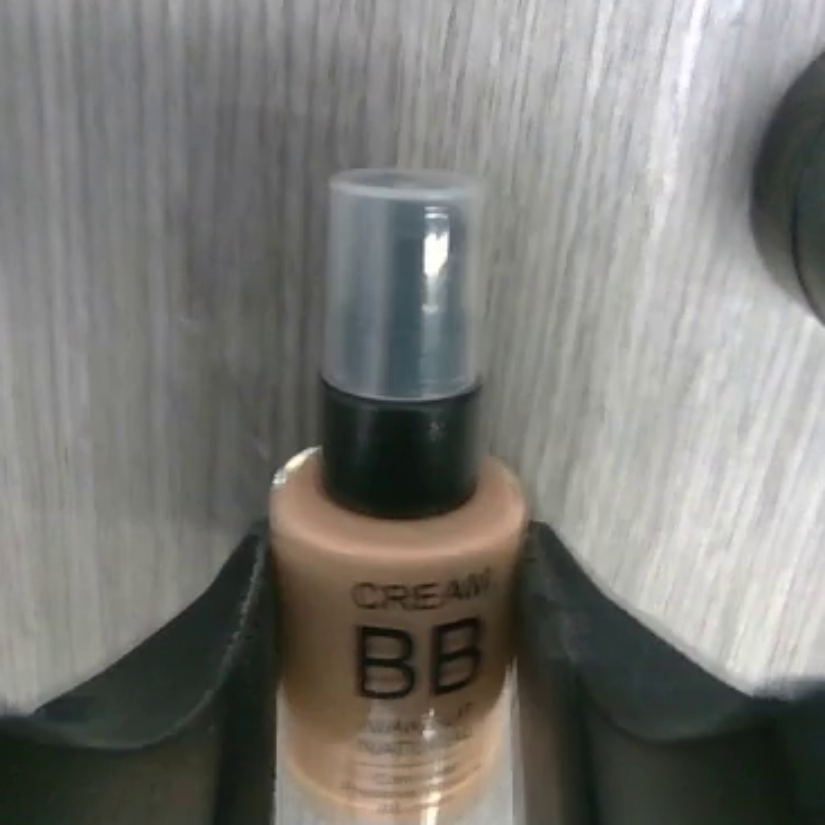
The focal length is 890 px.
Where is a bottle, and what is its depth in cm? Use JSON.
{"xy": [396, 527], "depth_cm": 11.6}
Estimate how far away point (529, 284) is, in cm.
13.3
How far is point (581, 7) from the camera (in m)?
0.117
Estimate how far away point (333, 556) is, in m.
0.114
